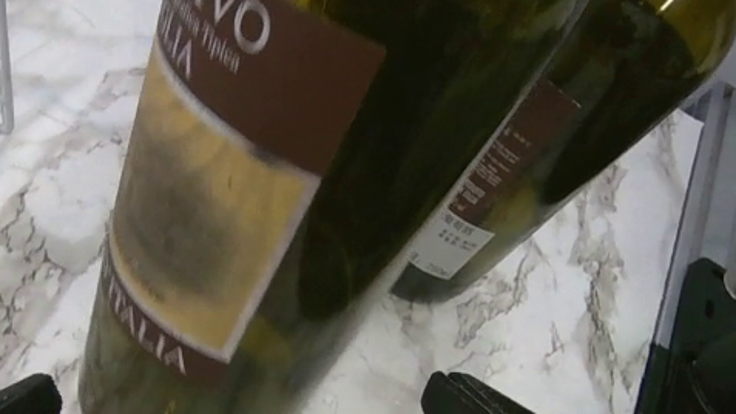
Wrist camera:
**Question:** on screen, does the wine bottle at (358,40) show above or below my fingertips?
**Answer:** above

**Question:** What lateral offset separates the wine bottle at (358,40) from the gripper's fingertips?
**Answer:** right: 2.0 centimetres

